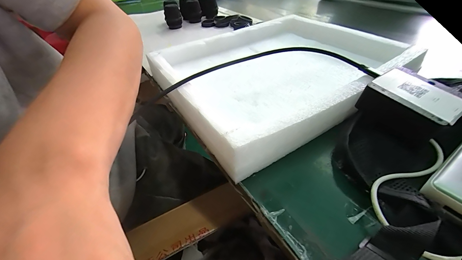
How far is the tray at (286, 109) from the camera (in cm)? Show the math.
Edges: (225, 170), (427, 49)
Physical span: about 40.2 cm
Span in the image = sqrt((427 - 225)^2 + (170 - 49)^2) = 235 px
Focal length: about 210 px
Distance from the camera = focal length * physical span / span in the image = 210 * 40.2 / 235 = 35.9 cm
